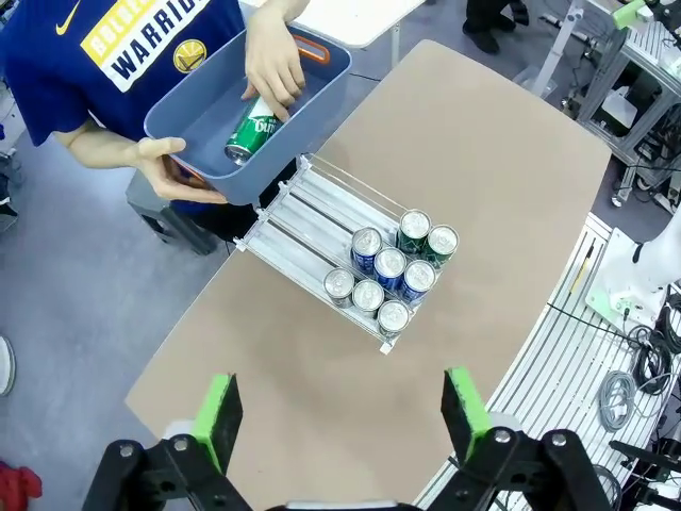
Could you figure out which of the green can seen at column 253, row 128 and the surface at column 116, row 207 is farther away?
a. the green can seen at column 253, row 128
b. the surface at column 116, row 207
b.
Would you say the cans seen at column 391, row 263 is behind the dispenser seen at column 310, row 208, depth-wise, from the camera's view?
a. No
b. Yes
a.
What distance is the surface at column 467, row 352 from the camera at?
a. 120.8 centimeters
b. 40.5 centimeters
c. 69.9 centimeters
c.
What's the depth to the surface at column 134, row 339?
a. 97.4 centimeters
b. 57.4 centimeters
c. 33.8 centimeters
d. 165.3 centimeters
d.
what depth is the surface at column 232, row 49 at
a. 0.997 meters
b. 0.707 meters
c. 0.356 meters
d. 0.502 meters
d.
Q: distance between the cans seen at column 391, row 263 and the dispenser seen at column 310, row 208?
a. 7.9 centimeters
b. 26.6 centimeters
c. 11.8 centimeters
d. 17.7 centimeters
b.
